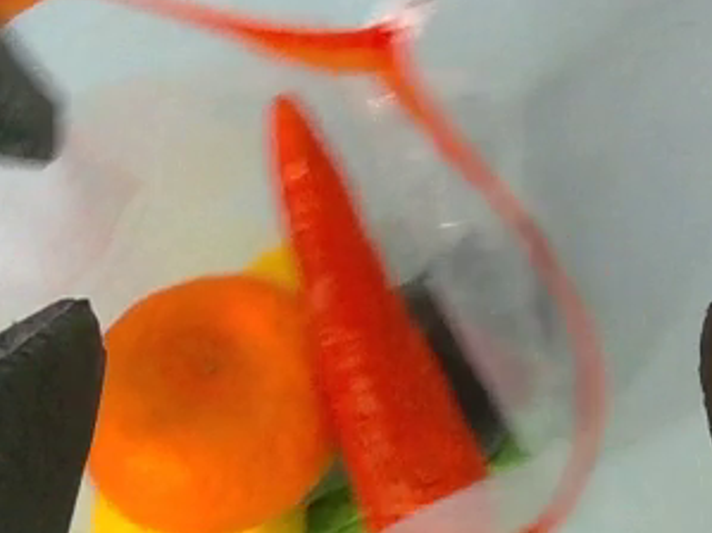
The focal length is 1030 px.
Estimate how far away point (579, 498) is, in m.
0.395
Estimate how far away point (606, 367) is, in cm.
41.5
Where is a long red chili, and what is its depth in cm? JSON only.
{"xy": [363, 320], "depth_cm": 28.7}
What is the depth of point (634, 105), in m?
0.464
